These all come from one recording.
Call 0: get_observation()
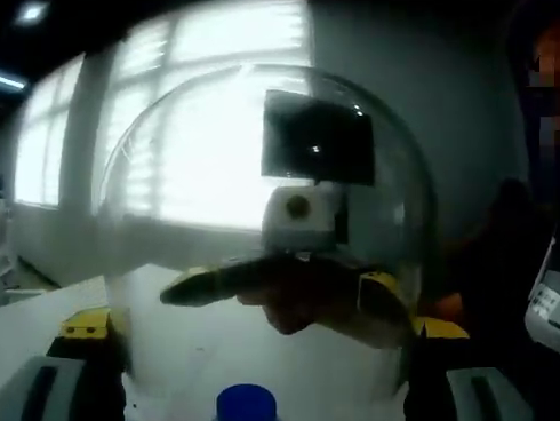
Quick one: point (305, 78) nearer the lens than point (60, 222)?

Yes

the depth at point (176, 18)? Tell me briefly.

The camera sees point (176, 18) at a depth of 1.53 metres.

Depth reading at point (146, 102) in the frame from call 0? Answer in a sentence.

By my estimate, point (146, 102) in the frame from call 0 is 1.54 metres from the camera.

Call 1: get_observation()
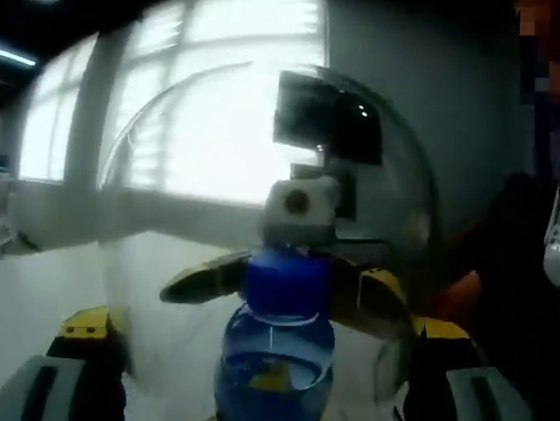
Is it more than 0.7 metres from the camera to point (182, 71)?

Yes

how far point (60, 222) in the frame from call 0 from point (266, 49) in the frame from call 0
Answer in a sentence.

Between point (60, 222) in the frame from call 0 and point (266, 49) in the frame from call 0, the distance is 2.42 metres.

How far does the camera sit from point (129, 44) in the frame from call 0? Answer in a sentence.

From where the picture was taken, point (129, 44) in the frame from call 0 is about 1.59 metres away.

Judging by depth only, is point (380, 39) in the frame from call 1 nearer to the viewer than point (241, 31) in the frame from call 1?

Yes

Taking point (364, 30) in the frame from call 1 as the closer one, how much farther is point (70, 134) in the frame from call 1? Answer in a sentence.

Along the optical axis, point (70, 134) in the frame from call 1 is offset behind point (364, 30) in the frame from call 1 by 0.41 metres.

